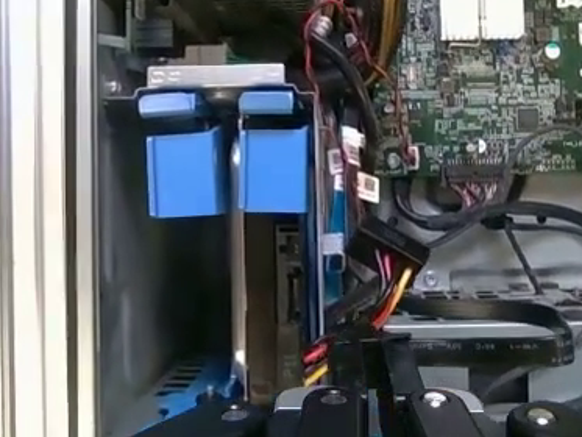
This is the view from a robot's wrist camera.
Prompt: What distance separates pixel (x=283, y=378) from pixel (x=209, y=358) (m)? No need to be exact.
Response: My estimate is 0.10 m.

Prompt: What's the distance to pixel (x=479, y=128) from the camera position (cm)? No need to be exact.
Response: Estimated at 32 cm.

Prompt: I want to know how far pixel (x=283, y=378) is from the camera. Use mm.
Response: Somewhere near 201 mm.

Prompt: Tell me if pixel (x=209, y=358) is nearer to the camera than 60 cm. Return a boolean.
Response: true

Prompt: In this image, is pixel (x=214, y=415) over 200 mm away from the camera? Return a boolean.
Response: false

